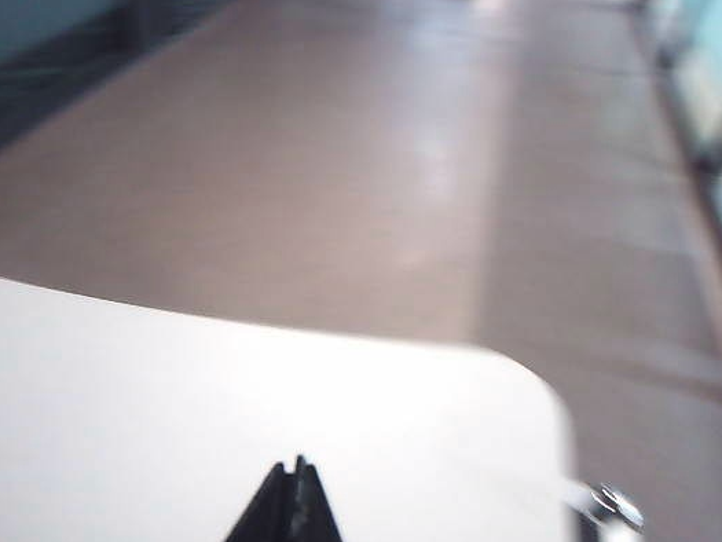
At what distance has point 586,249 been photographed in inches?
61.58

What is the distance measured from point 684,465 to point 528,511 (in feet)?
3.06

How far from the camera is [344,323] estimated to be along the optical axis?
129.9 centimetres

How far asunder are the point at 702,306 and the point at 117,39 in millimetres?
1832

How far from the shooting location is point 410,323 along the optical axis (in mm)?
1317

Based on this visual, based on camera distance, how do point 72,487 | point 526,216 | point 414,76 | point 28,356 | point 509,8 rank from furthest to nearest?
point 509,8
point 414,76
point 526,216
point 28,356
point 72,487

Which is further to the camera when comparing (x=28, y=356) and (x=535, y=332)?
(x=535, y=332)

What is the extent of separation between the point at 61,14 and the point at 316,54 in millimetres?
890

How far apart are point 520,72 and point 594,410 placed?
152.6cm

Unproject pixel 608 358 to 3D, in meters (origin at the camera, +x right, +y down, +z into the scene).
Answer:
(0.504, 0.177, 1.290)

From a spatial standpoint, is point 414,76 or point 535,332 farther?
point 414,76

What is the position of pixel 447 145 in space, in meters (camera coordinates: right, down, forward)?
(0.264, -0.383, 1.892)

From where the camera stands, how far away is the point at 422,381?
15.45 inches

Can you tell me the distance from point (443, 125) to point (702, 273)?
2.818 feet

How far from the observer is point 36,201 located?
1.51m

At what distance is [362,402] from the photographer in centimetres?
37.6

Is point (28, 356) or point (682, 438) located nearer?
point (28, 356)

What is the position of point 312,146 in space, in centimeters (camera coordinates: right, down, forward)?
(-14.2, -36.7, 182.7)

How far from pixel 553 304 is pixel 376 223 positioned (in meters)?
0.47

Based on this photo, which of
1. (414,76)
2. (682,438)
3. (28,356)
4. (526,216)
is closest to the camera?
(28,356)

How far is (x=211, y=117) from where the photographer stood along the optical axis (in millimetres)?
1897

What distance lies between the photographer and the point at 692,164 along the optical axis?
191.4 centimetres

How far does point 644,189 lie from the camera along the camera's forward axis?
1794 mm
